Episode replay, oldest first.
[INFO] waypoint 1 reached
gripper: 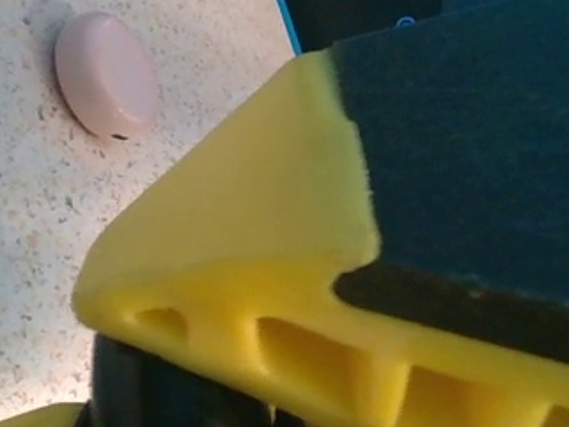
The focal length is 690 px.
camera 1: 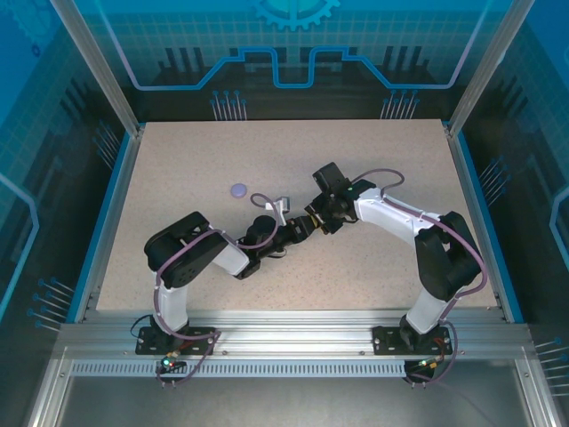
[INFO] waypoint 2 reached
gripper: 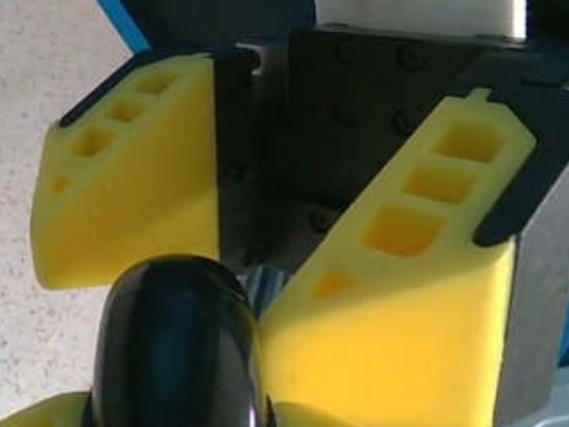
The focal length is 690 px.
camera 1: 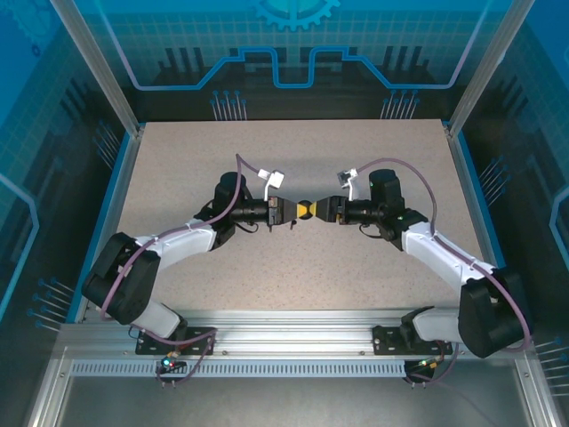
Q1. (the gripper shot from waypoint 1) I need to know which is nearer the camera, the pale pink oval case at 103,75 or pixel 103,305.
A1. Looking at the pale pink oval case at 103,75 and pixel 103,305, what sits nearer the lens is pixel 103,305.

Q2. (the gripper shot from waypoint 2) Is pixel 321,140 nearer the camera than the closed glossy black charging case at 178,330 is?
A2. No.

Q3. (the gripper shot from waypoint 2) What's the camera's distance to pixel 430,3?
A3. Relative to the camera, pixel 430,3 sits at a depth of 162 mm.

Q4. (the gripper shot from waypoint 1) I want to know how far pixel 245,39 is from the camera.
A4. Looking through the camera, pixel 245,39 is about 480 mm away.

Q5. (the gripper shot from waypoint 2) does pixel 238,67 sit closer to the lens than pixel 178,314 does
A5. No.

